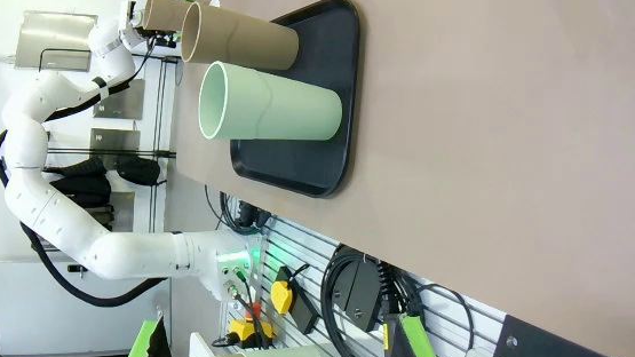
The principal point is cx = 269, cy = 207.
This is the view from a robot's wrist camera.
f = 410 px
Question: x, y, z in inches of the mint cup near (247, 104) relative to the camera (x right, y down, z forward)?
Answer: [-0.9, -4.4, 16.7]

